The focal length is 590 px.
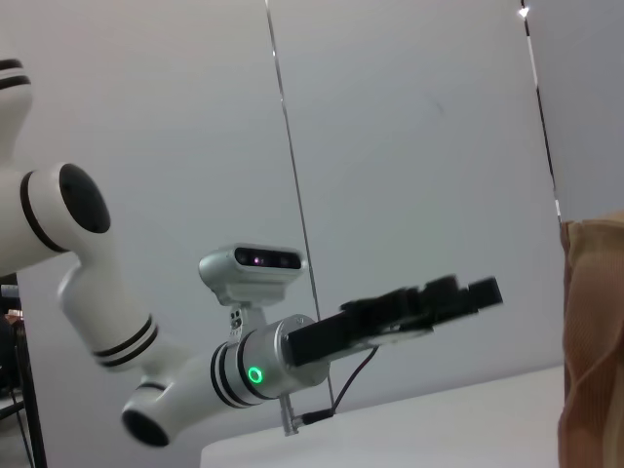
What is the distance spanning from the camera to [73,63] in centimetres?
83.8

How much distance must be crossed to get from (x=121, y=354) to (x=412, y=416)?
470mm

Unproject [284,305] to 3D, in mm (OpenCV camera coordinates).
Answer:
(-51, 105, 878)

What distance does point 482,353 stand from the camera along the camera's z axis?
927mm

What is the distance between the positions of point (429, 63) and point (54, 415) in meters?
0.750

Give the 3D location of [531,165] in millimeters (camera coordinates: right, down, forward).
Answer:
(336, -111, 938)

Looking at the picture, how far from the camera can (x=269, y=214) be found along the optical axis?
0.879 metres

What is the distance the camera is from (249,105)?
0.872 meters

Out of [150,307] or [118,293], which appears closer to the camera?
[118,293]

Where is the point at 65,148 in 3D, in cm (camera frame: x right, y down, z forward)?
(-35.5, -12.2, 83.5)

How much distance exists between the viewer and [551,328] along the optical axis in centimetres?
94.3

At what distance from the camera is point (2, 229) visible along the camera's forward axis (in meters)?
0.418

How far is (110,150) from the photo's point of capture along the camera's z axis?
2.770 feet

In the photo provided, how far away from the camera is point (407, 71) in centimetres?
90.6

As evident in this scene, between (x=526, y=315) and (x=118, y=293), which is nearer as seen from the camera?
(x=118, y=293)

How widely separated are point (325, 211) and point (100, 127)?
0.342m

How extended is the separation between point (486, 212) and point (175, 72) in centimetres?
51.3

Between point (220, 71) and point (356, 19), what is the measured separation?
219mm

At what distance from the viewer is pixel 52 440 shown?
83.1 centimetres

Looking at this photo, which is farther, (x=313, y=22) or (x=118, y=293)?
(x=313, y=22)

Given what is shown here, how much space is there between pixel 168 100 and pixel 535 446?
26.02 inches
